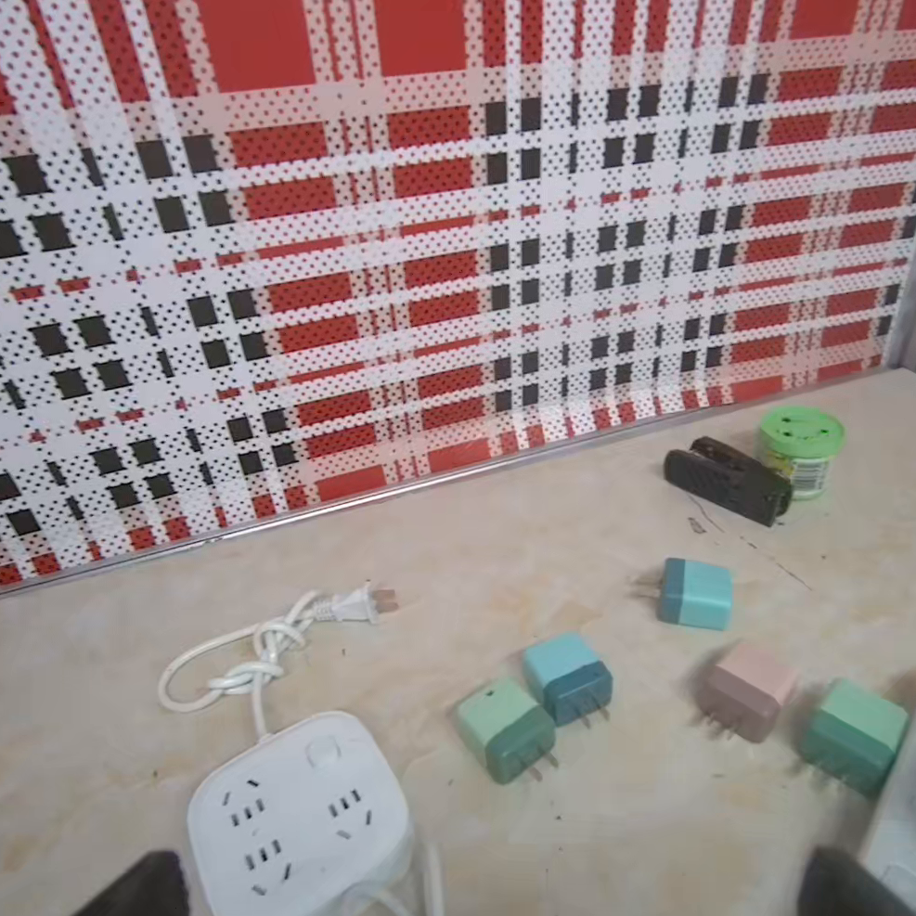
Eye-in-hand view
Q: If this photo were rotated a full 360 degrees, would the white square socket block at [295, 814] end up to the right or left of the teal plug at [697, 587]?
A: left
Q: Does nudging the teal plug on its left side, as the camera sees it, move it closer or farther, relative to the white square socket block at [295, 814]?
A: farther
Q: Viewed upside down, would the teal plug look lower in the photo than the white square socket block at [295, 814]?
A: yes
